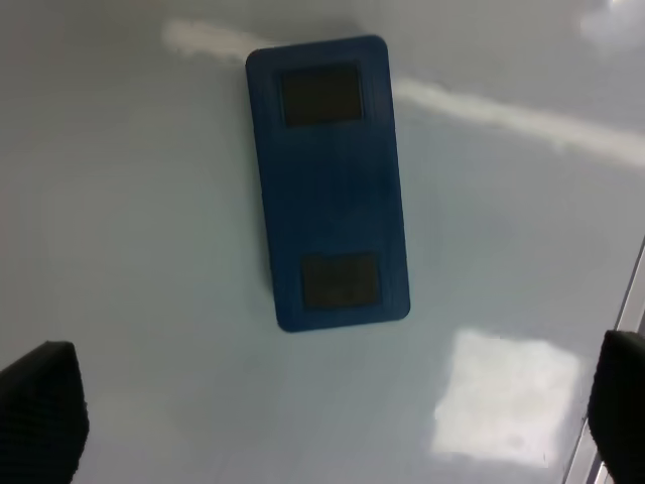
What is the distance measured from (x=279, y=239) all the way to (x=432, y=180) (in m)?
0.07

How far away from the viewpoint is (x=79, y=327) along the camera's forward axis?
270 mm

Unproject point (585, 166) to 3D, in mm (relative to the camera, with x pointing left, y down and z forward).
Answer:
(-111, -32, 264)

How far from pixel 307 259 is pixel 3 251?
13.3 cm

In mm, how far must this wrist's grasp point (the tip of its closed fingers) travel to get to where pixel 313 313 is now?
123

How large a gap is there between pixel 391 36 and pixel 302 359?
0.472ft

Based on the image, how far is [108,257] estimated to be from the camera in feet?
0.87

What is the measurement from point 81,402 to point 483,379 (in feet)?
0.66

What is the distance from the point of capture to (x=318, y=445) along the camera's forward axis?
27.8 cm

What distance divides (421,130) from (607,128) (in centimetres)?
7.8

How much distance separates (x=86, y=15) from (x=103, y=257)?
100 millimetres

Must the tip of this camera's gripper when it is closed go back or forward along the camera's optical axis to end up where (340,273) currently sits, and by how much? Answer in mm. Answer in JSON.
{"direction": "forward", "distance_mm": 121}

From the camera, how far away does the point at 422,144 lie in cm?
26.3

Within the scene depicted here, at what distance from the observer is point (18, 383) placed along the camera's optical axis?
0.10 meters

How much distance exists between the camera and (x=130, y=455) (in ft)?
0.91

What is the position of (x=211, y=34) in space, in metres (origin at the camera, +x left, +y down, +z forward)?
(0.047, -0.086, 0.254)

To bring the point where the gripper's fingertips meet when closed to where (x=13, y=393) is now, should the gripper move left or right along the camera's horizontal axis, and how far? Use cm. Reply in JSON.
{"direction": "left", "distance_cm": 4.9}

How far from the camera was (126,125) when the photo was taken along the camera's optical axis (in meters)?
0.26

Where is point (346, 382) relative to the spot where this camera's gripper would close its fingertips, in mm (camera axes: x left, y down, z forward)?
(-7, 33, 155)

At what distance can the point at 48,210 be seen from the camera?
0.26 meters

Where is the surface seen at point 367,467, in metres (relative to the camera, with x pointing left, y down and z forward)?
(-0.019, 0.102, 0.280)

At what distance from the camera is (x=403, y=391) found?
10.91 inches
